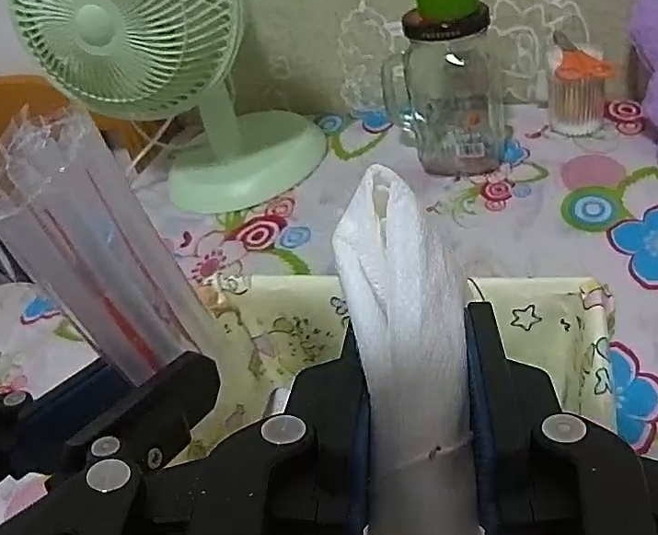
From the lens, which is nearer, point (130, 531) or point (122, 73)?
point (130, 531)

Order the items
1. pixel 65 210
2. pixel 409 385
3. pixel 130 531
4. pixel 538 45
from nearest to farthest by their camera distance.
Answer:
pixel 130 531 < pixel 409 385 < pixel 65 210 < pixel 538 45

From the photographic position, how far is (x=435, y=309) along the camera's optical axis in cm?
9.3

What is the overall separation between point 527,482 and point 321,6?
567 mm

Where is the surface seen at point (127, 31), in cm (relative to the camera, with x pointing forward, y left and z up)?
(37.3, 15.4, 16.5)

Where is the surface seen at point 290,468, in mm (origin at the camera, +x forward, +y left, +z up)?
(79, 6, -29)

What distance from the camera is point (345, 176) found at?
52.4cm

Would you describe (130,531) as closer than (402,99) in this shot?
Yes

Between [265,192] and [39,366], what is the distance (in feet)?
0.850

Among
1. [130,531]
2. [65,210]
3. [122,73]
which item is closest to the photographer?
[130,531]

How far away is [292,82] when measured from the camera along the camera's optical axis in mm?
622

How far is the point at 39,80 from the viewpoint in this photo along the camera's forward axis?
69.6 cm

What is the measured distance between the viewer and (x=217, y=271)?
0.460 m

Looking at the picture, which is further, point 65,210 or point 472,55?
point 472,55

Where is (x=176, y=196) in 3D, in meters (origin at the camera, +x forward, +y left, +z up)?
(0.556, 0.155, 0.067)

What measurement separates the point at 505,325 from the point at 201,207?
1.176 feet

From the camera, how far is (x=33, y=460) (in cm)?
12.3

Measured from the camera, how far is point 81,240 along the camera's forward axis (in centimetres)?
12.1

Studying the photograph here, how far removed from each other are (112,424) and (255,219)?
38.9 cm

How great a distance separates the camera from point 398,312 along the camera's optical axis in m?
0.092

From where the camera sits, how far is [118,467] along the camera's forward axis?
0.077m

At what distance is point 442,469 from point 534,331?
0.589 ft

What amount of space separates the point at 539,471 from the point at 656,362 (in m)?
0.268
